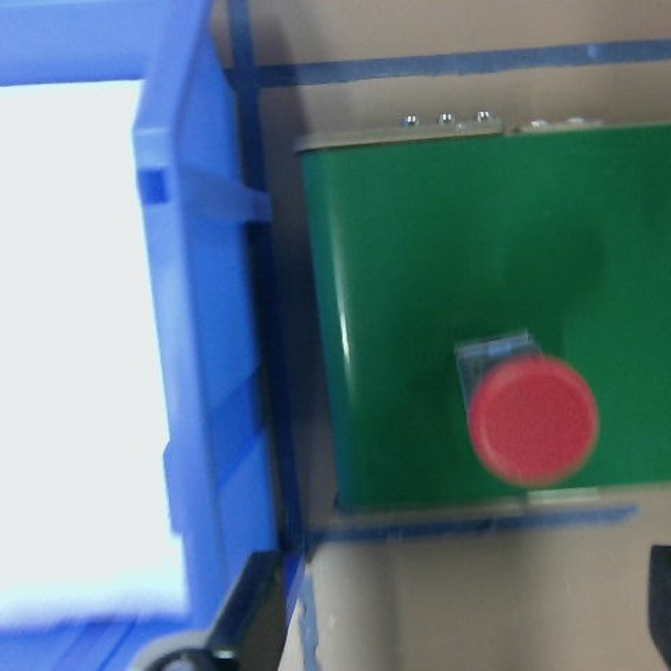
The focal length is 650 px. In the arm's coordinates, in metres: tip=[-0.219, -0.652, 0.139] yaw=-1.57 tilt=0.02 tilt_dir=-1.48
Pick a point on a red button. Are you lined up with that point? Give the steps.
Red button: at (534, 411)
Spot straight below the gripper: (437, 448)
Offset right in the image ≈ 0.029 m
Offset up in the image ≈ 0.027 m
Image right, in the arm's axes = (cos(yaw), sin(yaw)) = (cos(-1.57), sin(-1.57)) = (0.001, -1.000)
Image up, in the arm's axes = (-sin(yaw), cos(yaw)) = (1.000, 0.001)
Move = offset right × image right + offset up × image up = 0.029 × (0.001, -1.000) + 0.027 × (1.000, 0.001) = (0.027, -0.029) m
Goal = tip + move = (-0.219, -0.652) + (0.027, -0.029) = (-0.192, -0.681) m
Distance to move = √(0.027² + (-0.029)²) = 0.040 m
Lined up (within 0.02 m)? 0.040 ≥ 0.02, so no
